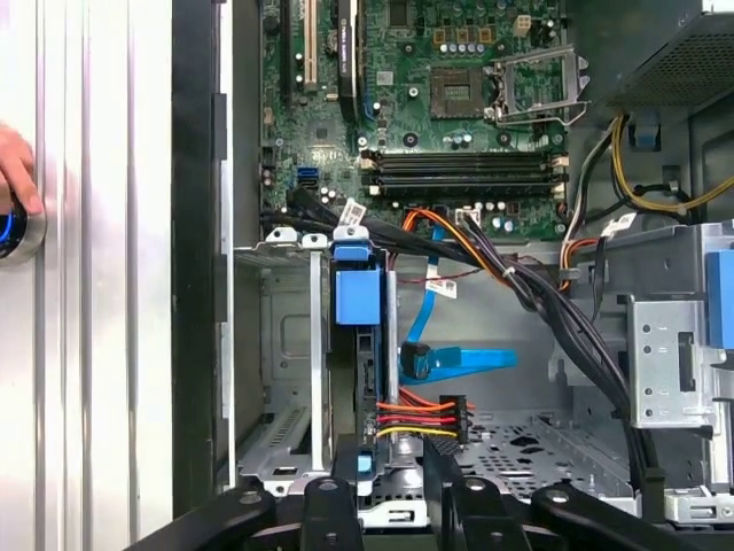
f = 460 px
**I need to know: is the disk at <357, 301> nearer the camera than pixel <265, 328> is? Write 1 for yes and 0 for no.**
1

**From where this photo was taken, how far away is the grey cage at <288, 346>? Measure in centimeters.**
37.8cm.

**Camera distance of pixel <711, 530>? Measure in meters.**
0.214m.

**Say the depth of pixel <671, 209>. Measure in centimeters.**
31.9cm.

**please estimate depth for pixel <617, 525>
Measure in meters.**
0.097m.

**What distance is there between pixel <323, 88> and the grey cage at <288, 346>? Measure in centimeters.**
21.2cm.

